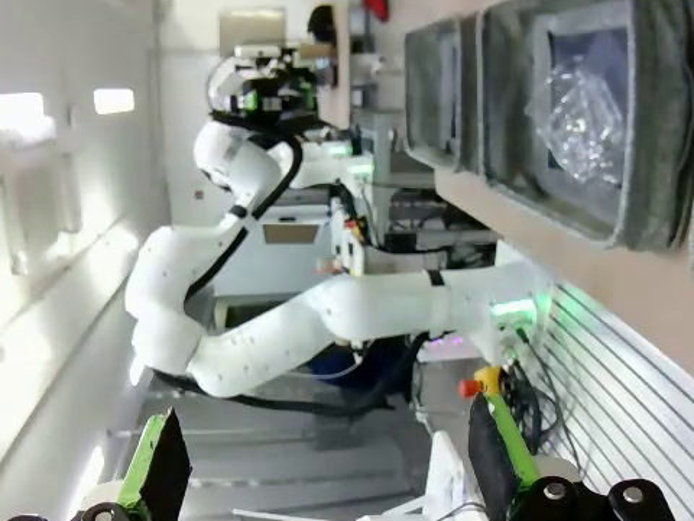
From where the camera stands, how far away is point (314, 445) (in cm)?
396.1

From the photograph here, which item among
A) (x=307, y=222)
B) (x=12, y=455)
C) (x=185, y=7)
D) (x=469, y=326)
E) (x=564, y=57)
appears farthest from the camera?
(x=185, y=7)

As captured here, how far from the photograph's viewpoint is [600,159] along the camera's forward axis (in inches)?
18.95

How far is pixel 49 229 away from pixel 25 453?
1.27 metres

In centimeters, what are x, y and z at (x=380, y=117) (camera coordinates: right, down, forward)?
(15.1, -61.3, 223.5)

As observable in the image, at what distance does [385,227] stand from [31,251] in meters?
1.86

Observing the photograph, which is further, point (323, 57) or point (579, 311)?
point (323, 57)

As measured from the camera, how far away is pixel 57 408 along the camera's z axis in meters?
2.63

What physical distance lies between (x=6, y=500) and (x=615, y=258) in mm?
2645

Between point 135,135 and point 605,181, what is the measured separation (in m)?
4.37

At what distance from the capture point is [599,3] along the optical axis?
0.43 m

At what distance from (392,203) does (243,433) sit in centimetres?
240.1

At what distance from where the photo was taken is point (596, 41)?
46.7 cm

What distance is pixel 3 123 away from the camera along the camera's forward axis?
2.20 metres

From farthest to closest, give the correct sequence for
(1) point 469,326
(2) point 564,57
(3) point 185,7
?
(3) point 185,7, (1) point 469,326, (2) point 564,57

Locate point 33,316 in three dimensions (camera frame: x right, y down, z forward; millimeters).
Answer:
(-1644, 286, 2453)

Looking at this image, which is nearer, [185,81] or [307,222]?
[307,222]

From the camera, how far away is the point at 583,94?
501 mm

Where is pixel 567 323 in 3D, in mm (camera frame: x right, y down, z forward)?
(367, 102, 829)

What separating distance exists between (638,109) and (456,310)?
61.8 cm

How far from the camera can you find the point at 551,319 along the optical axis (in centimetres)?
86.9

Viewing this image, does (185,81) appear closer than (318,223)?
No

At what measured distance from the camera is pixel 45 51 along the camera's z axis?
8.523 feet
